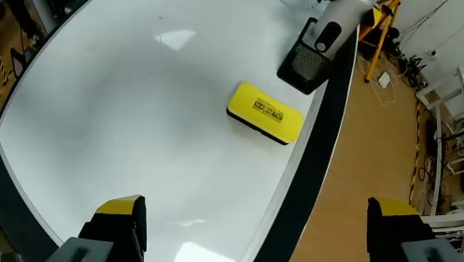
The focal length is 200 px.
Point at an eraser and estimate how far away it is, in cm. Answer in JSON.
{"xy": [265, 111], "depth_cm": 28.1}
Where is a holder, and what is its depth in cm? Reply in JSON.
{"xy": [302, 65], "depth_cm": 28.8}
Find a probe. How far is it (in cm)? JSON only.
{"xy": [329, 25], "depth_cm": 22.2}
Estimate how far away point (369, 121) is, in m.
1.442
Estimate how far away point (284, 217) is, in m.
0.261
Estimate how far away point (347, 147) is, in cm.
129.8
